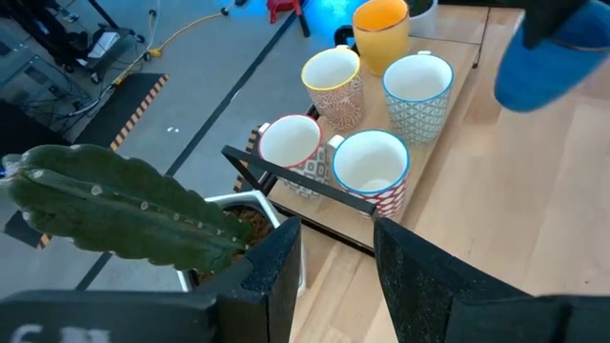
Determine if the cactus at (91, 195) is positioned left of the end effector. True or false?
True

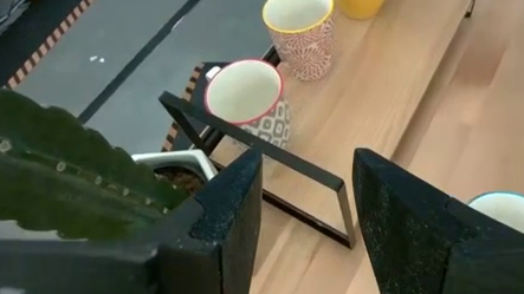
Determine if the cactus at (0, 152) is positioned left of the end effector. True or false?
True

